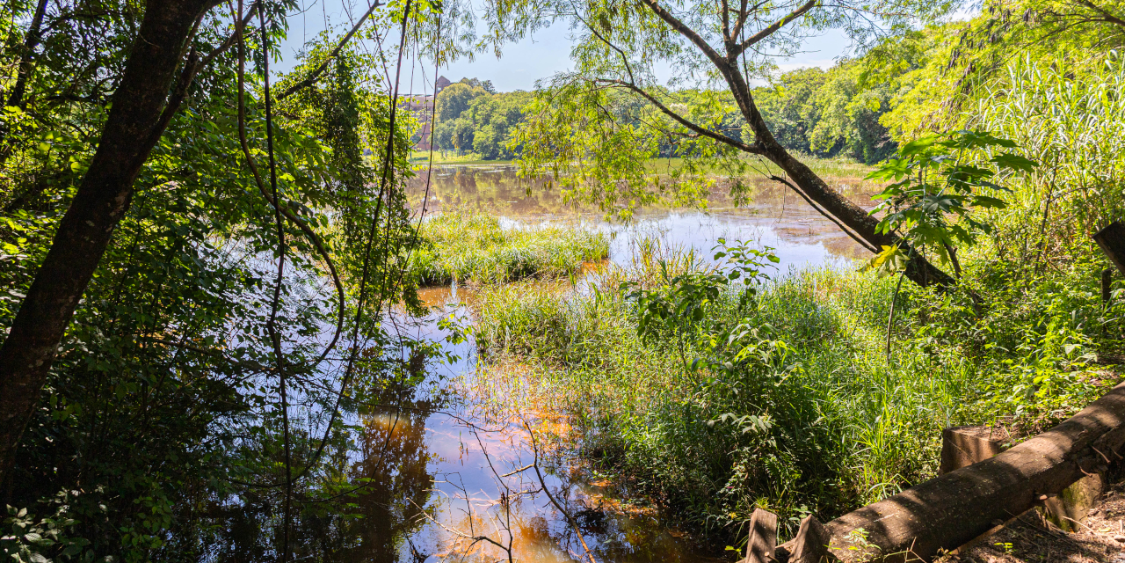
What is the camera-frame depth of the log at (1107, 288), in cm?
323.0
